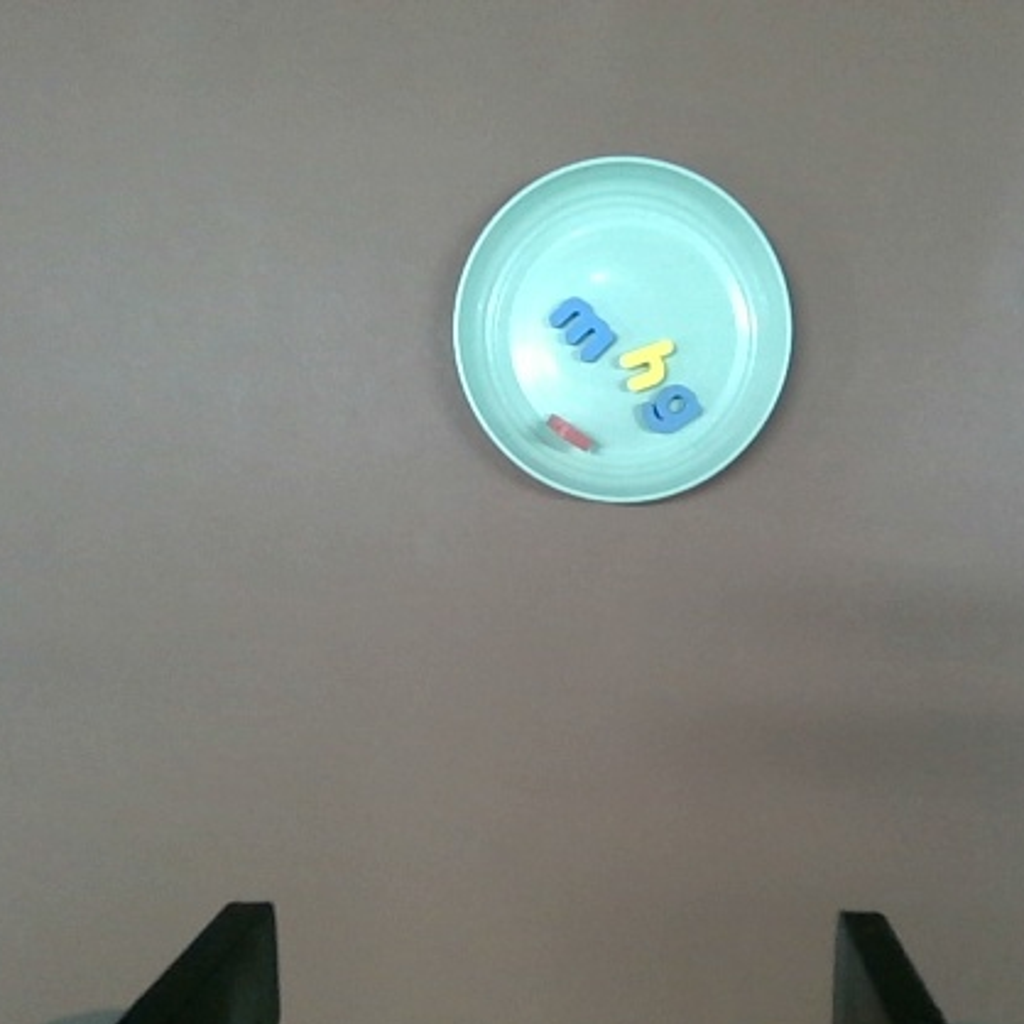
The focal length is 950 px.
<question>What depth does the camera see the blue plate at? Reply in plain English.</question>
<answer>Roughly 57.4 centimeters.</answer>
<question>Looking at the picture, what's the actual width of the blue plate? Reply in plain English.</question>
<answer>Approximately 19.9 centimeters.</answer>
